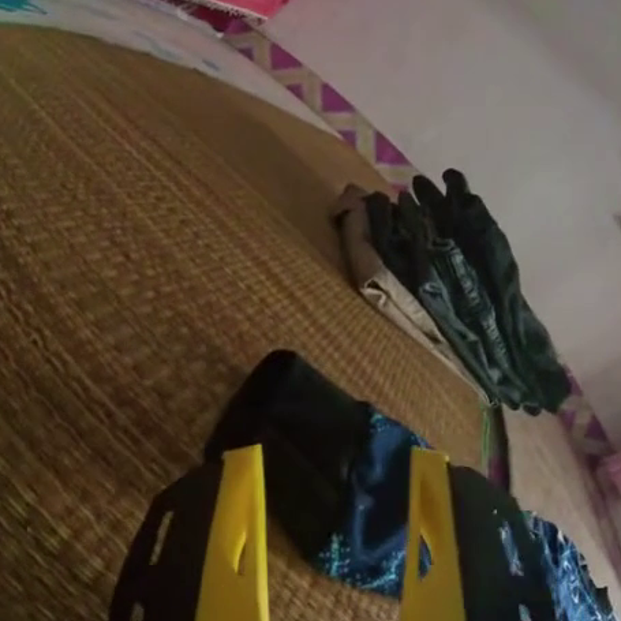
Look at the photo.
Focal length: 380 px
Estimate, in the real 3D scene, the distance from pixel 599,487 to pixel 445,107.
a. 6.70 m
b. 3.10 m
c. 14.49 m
b. 3.10 m
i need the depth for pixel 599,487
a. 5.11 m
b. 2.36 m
b. 2.36 m
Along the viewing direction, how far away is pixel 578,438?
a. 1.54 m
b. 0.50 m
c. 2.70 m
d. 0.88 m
c. 2.70 m
